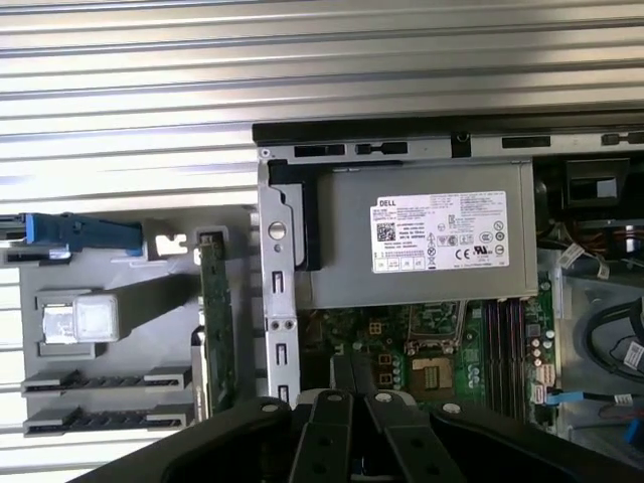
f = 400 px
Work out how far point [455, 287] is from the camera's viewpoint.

8.8 inches.

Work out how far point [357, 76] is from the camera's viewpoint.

14.7 inches.

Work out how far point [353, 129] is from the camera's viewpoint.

8.3 inches.

